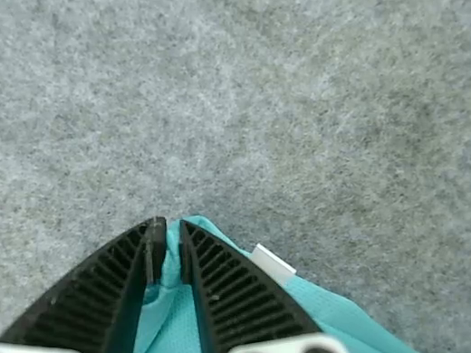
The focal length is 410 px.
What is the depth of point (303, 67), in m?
0.136
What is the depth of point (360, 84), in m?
0.137
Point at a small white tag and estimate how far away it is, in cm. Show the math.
Pixel: (271, 263)
Endpoints: (253, 249), (290, 279)
Apparent span = sqrt((290 - 253)^2 + (279 - 249)^2) = 48 px
Actual span ≈ 1.6 cm
Distance from the camera = focal length * actual span / apparent span = 410 * 1.6 / 48 = 13.7 cm
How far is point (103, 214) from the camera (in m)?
0.143
